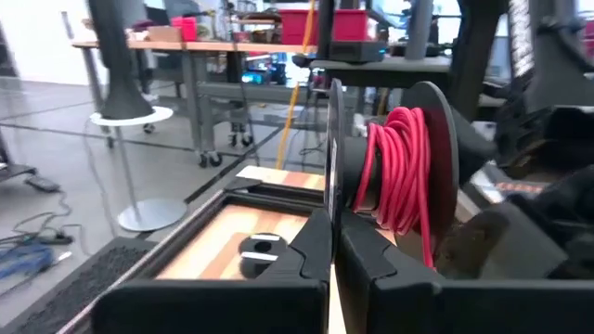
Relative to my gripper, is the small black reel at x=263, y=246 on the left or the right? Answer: left
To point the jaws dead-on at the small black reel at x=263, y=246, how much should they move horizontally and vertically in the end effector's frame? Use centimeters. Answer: left by 6.2 cm, down by 18.8 cm
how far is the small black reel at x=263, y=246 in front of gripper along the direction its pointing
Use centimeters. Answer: 26.2 cm
